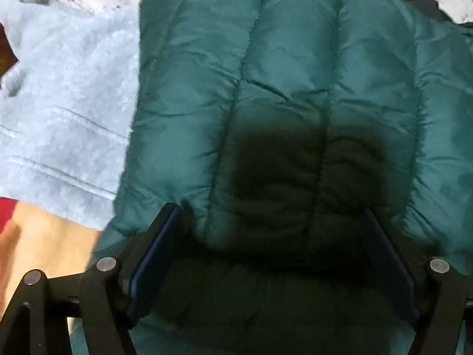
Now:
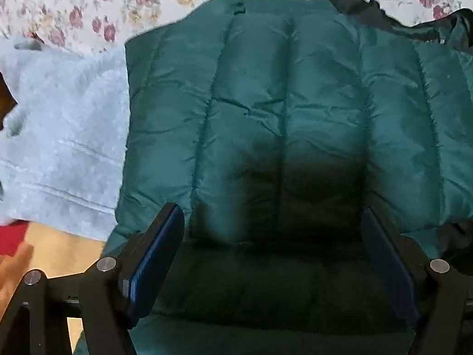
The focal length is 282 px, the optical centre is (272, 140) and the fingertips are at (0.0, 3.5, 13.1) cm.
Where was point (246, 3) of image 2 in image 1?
out of view
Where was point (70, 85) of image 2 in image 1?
[75, 45]
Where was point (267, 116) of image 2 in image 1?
[306, 109]
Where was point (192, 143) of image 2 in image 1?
[213, 133]
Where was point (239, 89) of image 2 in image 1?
[275, 71]
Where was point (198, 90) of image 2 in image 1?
[224, 67]
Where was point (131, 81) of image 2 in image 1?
[143, 47]
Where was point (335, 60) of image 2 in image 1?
[389, 50]
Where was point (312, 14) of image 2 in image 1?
out of view
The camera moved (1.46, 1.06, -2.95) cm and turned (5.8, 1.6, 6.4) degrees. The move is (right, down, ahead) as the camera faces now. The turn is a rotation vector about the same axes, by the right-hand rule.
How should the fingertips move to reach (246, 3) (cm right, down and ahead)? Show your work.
Match in image 1: out of view, so can't triangulate
Estimated depth: about 22.7 cm
Right of the camera: about -2.3 cm
Down from the camera: about -12.0 cm
From the fingertips = (right, down, depth) - fingertips = (-2.3, -12.0, 22.7) - (0.0, 3.5, 13.1) = (-2.3, -15.5, 9.6) cm
Between the fingers? no
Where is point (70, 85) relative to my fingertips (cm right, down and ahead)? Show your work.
Match in image 1: (75, 45)
Lens distortion: too large to triangulate
Estimated depth: about 23.7 cm
Right of the camera: about -21.2 cm
Down from the camera: about -5.8 cm
From the fingertips = (right, down, depth) - fingertips = (-21.2, -5.8, 23.7) - (0.0, 3.5, 13.1) = (-21.2, -9.3, 10.6) cm
Between the fingers? no
